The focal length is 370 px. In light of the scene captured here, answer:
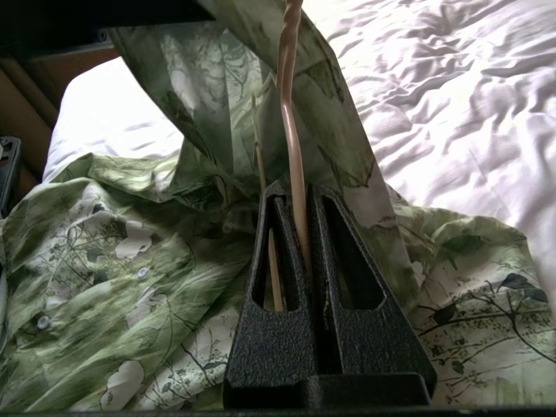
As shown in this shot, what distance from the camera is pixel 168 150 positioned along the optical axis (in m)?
0.546

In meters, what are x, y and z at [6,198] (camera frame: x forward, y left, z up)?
(0.567, 0.423, 0.016)

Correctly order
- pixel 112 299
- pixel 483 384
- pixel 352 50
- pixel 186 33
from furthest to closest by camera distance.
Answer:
pixel 352 50, pixel 112 299, pixel 483 384, pixel 186 33

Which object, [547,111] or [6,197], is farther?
[6,197]

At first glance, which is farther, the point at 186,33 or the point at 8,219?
the point at 8,219

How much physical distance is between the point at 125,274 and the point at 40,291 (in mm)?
118

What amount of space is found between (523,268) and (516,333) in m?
0.050

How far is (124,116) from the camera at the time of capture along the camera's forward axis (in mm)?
651

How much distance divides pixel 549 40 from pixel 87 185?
0.659 m

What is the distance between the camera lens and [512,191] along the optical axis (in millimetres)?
355

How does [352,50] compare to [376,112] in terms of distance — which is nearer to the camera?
[376,112]

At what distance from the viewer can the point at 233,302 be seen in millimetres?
335

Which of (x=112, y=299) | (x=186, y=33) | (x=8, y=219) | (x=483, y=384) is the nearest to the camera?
(x=186, y=33)

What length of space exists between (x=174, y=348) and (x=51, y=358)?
12.3cm

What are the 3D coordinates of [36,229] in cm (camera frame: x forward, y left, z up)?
(48.4, 32.0, -2.7)

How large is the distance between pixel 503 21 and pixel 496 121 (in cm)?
26.9

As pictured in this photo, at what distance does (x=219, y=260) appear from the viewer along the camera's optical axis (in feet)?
1.217

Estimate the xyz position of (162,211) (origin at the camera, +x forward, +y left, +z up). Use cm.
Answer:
(45.1, 14.1, -0.4)

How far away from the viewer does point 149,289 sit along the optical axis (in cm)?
36.3

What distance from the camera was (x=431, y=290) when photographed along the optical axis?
0.292m

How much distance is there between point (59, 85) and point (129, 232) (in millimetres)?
1278

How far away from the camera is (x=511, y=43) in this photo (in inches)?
20.92

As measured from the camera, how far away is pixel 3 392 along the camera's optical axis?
338 mm
